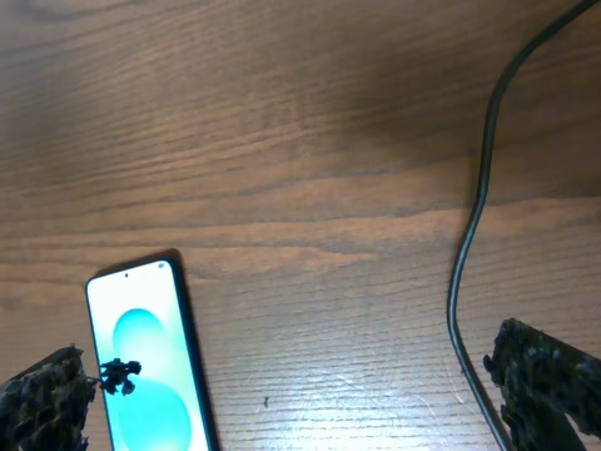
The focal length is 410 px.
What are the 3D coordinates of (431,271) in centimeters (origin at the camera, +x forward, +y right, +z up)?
(22.9, 7.2, -2.5)

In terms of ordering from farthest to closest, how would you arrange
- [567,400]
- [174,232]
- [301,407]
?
[174,232], [301,407], [567,400]

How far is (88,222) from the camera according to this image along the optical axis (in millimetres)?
289

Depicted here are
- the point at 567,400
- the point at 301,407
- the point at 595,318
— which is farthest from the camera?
the point at 301,407

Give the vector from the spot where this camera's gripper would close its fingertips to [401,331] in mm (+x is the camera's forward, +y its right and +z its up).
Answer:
(135, 62, -24)

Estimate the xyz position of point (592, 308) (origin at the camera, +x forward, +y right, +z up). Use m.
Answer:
(0.209, 0.144, -0.041)

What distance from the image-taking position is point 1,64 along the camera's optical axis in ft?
1.06

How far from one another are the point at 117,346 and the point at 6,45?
0.27 meters

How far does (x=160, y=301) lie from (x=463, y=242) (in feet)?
0.61

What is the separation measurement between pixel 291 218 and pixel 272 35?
0.12m

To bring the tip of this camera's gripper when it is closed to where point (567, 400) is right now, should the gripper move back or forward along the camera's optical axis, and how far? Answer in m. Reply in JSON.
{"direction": "back", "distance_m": 0.024}

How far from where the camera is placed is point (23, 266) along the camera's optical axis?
0.30 metres

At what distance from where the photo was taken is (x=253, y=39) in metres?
0.27

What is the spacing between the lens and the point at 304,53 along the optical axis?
0.840 feet

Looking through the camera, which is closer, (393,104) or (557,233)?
(557,233)

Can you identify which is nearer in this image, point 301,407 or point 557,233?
point 557,233

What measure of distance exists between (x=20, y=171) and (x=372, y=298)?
0.29 metres

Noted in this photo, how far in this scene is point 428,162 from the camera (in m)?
0.23

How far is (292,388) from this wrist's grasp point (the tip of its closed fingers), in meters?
0.16

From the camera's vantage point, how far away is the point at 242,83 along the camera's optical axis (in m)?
0.27

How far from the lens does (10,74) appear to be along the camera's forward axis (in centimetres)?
31.9

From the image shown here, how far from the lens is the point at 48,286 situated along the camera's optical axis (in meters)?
0.29

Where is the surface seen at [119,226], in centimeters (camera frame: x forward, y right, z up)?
(28.2, -12.9, 0.0)

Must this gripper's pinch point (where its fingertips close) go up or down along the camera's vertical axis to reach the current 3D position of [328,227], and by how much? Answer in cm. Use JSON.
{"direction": "up", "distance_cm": 3.3}

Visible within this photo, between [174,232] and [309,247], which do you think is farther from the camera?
[174,232]

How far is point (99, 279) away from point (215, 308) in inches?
3.47

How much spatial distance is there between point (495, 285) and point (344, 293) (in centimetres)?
7.9
